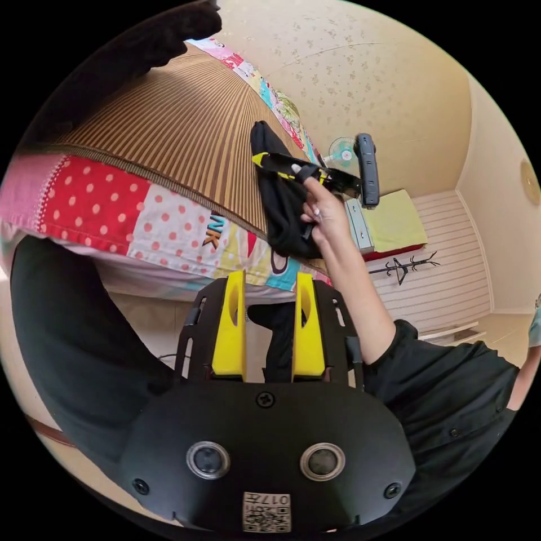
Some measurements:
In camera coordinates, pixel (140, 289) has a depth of two hundred two millimetres.
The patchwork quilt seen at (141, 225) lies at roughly one hundred twenty-nine millimetres from the camera.
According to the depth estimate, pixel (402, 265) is two thousand nineteen millimetres from the camera.
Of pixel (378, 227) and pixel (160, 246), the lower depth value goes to pixel (160, 246).
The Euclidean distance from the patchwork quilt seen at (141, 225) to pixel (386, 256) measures two thousand nine hundred fifty millimetres.
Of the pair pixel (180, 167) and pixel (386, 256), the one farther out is pixel (386, 256).
